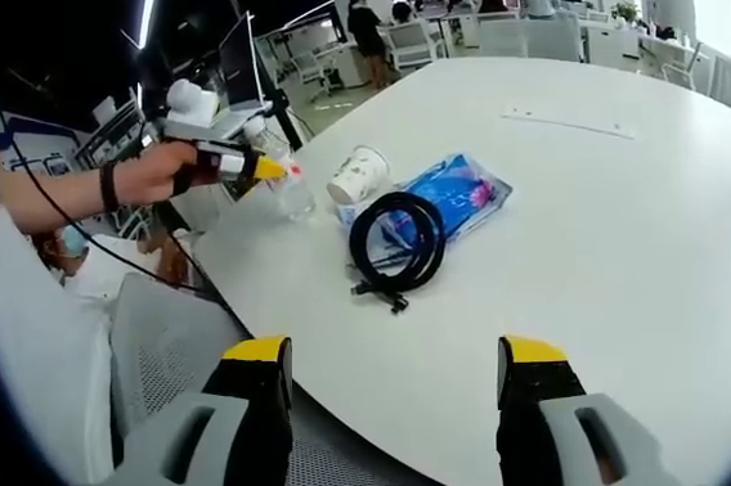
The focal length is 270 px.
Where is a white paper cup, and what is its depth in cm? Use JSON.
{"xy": [364, 169], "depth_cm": 39.1}
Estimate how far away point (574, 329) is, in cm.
18.8
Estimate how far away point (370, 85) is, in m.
4.032
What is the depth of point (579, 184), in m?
0.311
